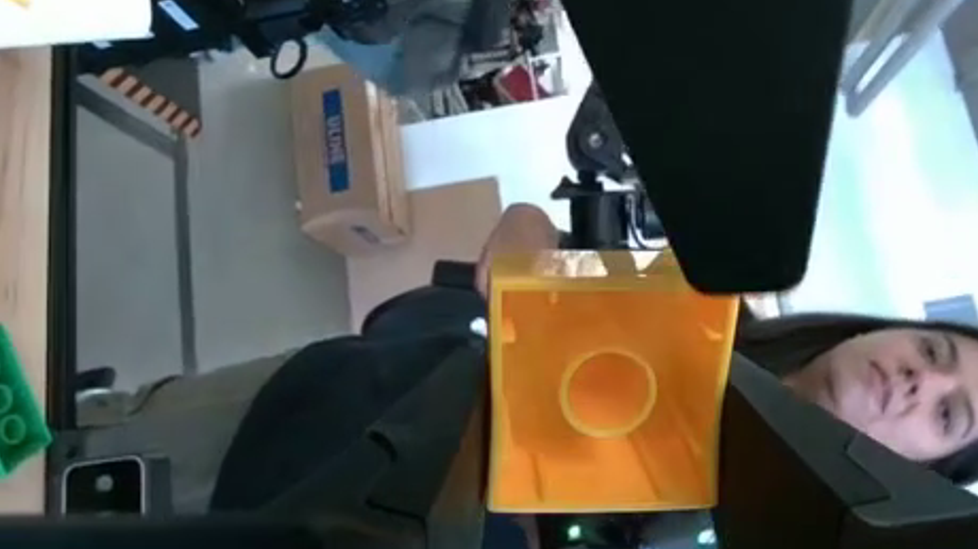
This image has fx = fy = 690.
Hey, how wide's the orange block located at 609,341? I need it in centimetres. Tell me briefly.
Answer: roughly 3.1 cm
Quick one: depth of the orange block located at 609,341? I need it in centimetres. Tell me briefly.
Answer: I'd estimate 9.1 cm.
